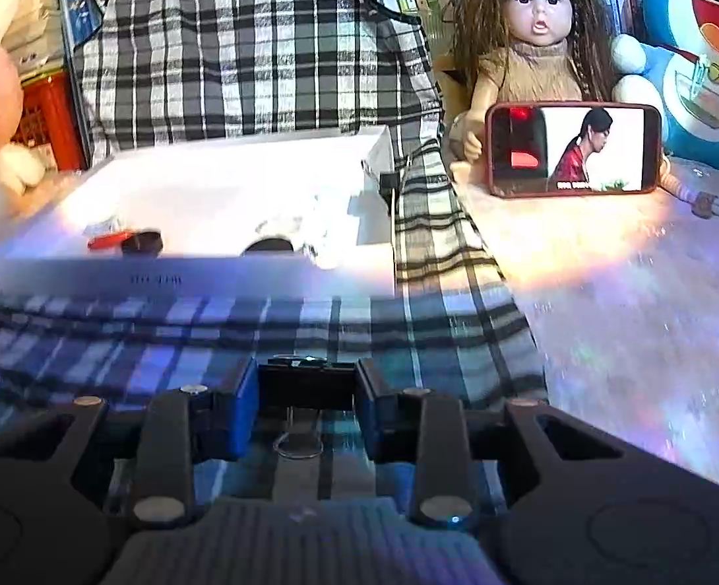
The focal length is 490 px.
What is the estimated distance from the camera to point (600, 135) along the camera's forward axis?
37.0 centimetres

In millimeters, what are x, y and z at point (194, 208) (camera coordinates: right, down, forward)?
(-144, -73, 413)

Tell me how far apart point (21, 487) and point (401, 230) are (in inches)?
12.70

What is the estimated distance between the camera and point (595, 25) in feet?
1.24

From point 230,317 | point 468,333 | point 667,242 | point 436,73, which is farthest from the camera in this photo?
point 436,73

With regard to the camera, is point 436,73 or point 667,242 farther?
point 436,73

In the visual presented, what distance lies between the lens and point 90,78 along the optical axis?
18.01 inches

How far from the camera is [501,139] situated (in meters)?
0.38

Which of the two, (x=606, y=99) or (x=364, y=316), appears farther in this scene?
(x=606, y=99)

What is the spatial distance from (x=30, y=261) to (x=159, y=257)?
112 millimetres

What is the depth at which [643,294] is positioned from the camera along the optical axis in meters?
0.27

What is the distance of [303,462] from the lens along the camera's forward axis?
0.663 feet

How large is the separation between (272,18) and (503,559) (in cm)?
51.9

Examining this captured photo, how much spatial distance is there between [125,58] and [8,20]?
6.40 inches

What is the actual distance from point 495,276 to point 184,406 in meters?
0.24

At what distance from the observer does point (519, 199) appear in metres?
0.40

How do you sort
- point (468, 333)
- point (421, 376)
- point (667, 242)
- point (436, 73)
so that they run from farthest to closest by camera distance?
point (436, 73)
point (667, 242)
point (468, 333)
point (421, 376)

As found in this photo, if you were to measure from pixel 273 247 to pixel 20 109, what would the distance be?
0.39 m

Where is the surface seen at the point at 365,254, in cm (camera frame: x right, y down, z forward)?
(0.3, -2.1, 27.7)

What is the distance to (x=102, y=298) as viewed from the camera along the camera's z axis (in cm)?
30.6

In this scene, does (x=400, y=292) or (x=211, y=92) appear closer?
(x=400, y=292)

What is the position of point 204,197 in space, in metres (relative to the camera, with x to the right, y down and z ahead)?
(-0.141, -0.086, 0.429)

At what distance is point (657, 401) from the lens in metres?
0.21
